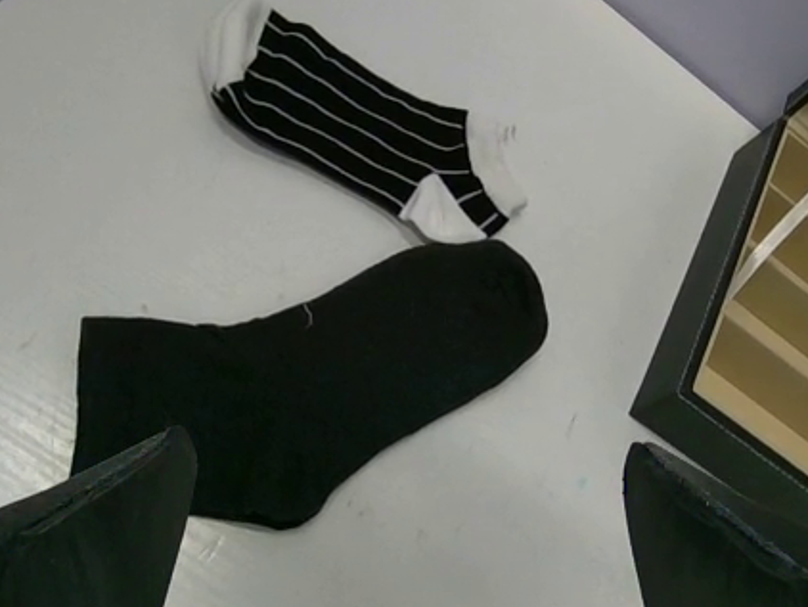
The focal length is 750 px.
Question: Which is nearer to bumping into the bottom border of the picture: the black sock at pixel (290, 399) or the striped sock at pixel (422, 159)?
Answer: the black sock

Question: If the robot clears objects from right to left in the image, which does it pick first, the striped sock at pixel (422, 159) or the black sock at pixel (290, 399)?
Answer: the striped sock

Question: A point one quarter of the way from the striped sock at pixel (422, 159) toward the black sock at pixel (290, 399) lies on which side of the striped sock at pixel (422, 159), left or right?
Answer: left

